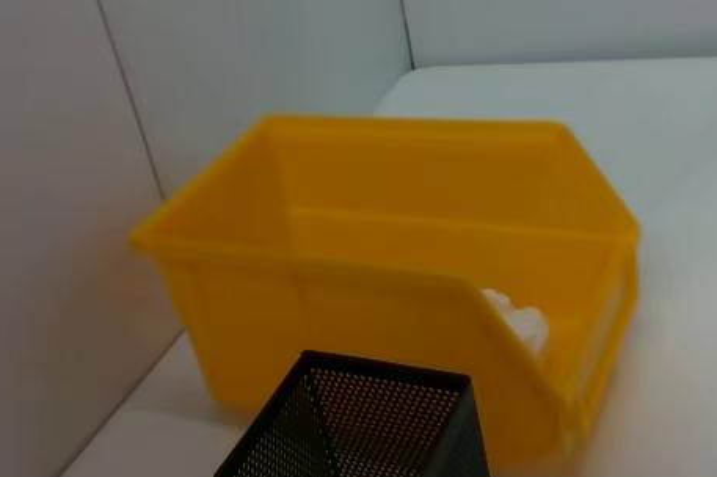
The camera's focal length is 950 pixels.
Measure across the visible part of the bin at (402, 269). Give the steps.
True span ≈ 24.1 cm
Edge pixels: (157, 209), (628, 329)
Apparent span = sqrt((628 - 157)^2 + (329 - 209)^2) = 486 px
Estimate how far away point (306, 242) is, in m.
0.585
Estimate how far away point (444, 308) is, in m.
0.398
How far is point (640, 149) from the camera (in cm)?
67.9
